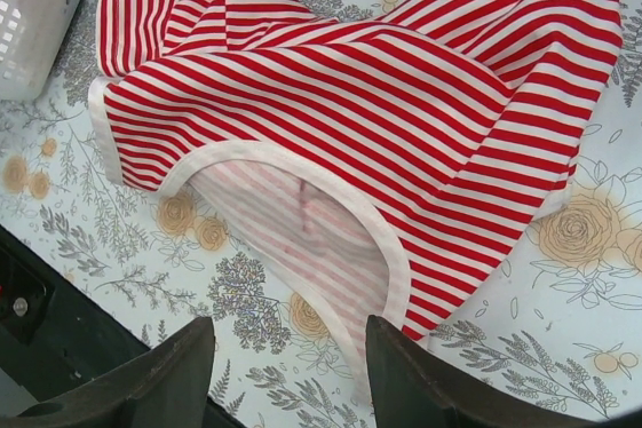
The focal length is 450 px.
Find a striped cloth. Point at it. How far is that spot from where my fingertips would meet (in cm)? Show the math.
Where the fingertips would meet: pixel (289, 326), depth ≈ 14.9 cm
Striped cloth: pixel (386, 151), depth ≈ 26.0 cm
Ahead = object depth − fingertip depth = 26.0 − 14.9 = 11.1 cm
Right of the fingertips ≈ 5.5 cm
Down from the fingertips ≈ -8.7 cm
Straight-line distance = √(ahead² + right² + down²) = √(11.1² + 5.5² + (-8.7)²) = 15.1 cm
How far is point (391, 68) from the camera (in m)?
0.24
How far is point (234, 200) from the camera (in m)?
0.30
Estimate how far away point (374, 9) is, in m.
0.31
